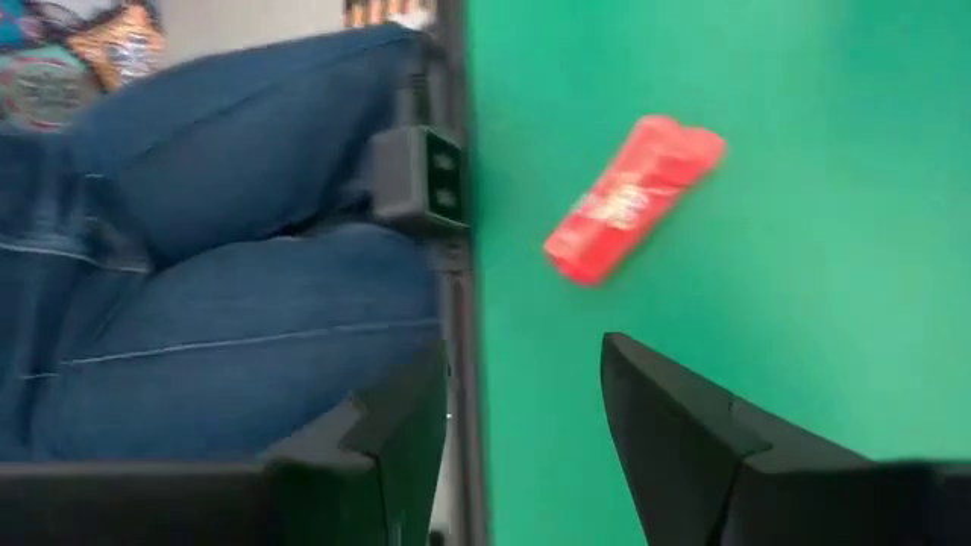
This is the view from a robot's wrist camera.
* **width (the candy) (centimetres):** 3.3
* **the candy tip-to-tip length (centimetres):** 8.4
